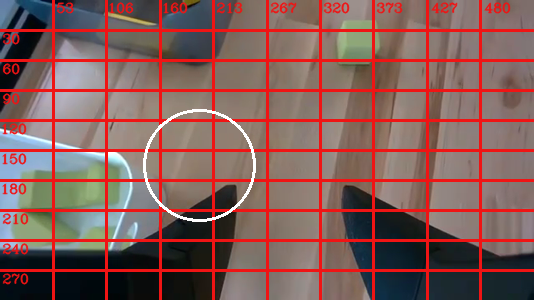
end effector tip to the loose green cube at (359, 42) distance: 8 in
